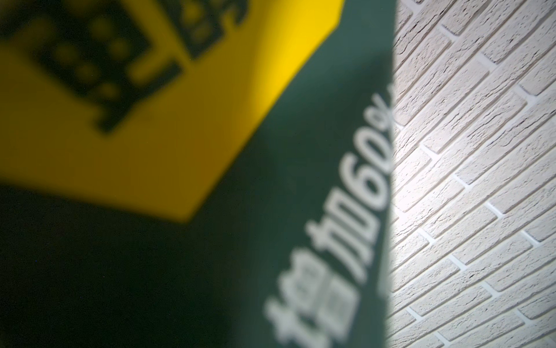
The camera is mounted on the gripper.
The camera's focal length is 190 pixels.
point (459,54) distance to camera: 0.375 m
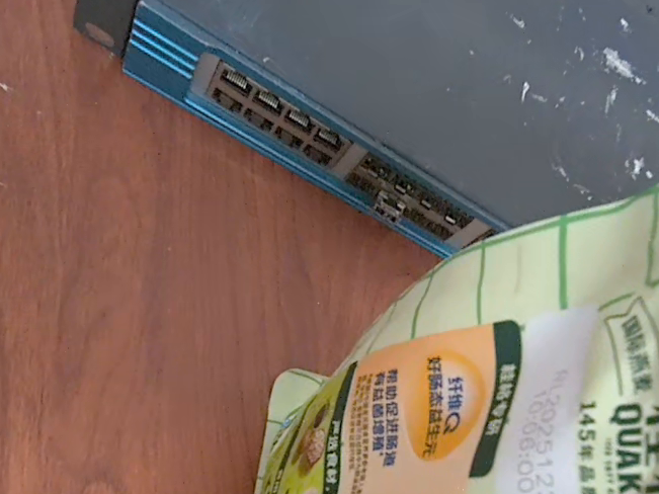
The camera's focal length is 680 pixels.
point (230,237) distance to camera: 0.308 m
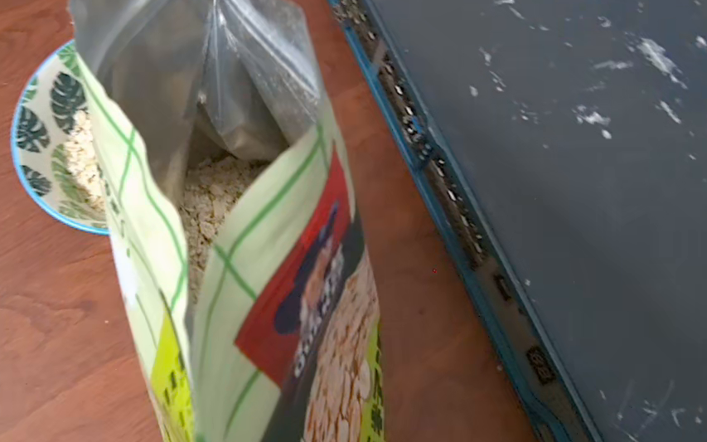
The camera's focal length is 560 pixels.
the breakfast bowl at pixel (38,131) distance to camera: 0.278 m
